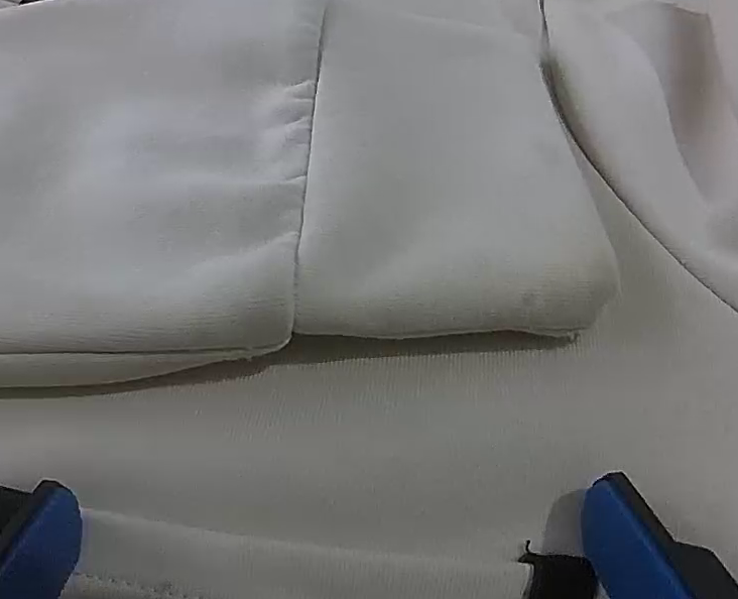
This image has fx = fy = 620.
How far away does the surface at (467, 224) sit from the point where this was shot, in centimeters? 12.8 cm
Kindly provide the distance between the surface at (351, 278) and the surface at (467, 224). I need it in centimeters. 2.8 cm
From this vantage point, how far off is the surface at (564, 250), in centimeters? 12.4 cm
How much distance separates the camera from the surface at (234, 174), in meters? 0.136 m
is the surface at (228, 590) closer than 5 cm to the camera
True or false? False
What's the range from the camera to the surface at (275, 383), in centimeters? 12.4 cm
